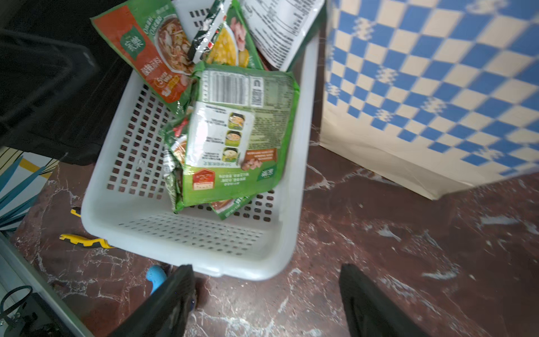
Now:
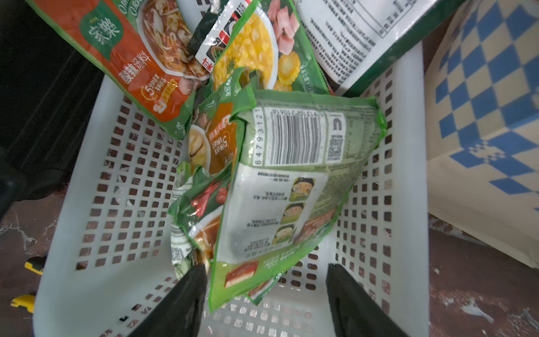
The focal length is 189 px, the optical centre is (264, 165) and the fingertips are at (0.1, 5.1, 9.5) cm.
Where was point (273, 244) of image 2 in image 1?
[223, 160]
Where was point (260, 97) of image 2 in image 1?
[209, 66]
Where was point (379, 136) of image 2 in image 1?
[293, 95]
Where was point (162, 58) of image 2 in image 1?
[170, 62]
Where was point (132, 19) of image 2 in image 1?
[151, 37]
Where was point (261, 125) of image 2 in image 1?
[206, 78]
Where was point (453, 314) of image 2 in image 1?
[371, 237]
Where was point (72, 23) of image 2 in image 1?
[116, 38]
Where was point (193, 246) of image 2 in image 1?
[175, 163]
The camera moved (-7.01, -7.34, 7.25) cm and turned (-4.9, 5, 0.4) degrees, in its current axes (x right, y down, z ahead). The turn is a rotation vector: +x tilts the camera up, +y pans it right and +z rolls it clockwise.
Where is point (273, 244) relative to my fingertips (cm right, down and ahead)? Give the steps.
Same point in image 1: (223, 160)
Lens distortion: small
Without the rotation = (223, 160) rotated by (4.9, -5, -0.4) degrees = (205, 144)
Disparity in y = 144 - 244 = -100 px
Pixels from centre = 144 - 165 = -21 px
Depth = (focal length * move down - pixels from centre * move ahead) / disparity = (189 * (-7.34) - (-21) * 7.25) / (-100) = (-1387.26 - (-152.25)) / (-100) = -1235.01 / (-100) = 12.4 cm
Right of the camera ≈ 0.6 cm
Down from the camera ≈ 4.8 cm
From the fingertips = (right, down, depth) - fingertips = (0.6, 4.8, 12.4) - (0.1, 5.1, 9.5) = (0.5, -0.3, 2.9) cm
Would the fingertips close on that exact spot? no
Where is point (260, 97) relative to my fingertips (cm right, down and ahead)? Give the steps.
Same point in image 1: (209, 66)
Lens distortion: small
Without the rotation = (209, 66) rotated by (4.9, -5, -0.4) degrees = (186, 41)
Disparity in x = 186 - 260 = -74 px
Pixels from centre = 186 - 264 = -78 px
Depth = (focal length * move right - pixels from centre * move ahead) / disparity = (189 * (-7.01) - (-78) * 7.25) / (-74) = (-1324.89 - (-565.5)) / (-74) = -759.39 / (-74) = 10.3 cm
Right of the camera ≈ -0.2 cm
Down from the camera ≈ -3.4 cm
From the fingertips = (right, down, depth) - fingertips = (-0.2, -3.4, 10.3) - (0.1, 5.1, 9.5) = (-0.3, -8.5, 0.8) cm
Would the fingertips close on that exact spot? no
